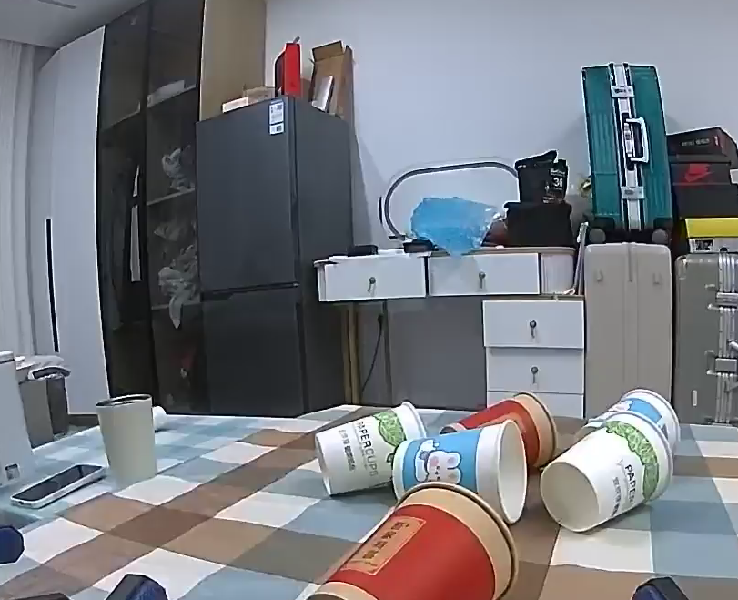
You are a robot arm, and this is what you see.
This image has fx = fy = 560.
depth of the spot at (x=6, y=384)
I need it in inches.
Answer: Looks like 32.1 in.
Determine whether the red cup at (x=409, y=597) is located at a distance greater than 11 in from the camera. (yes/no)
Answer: No
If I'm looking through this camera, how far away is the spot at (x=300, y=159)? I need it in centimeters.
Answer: Estimated at 225.0 cm.
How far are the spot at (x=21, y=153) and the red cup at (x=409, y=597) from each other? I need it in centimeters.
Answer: It's about 373.3 cm.
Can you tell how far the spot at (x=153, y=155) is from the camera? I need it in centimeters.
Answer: Around 262.0 cm.
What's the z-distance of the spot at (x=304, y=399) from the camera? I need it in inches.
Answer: 86.4 in or so.
